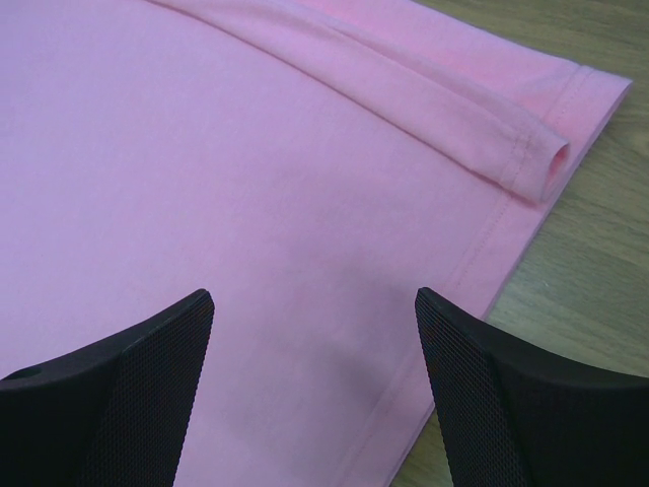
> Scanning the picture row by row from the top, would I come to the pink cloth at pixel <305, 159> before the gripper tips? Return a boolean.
true
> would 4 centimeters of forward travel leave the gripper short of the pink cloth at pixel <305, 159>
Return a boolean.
true
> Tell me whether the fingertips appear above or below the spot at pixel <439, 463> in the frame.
above
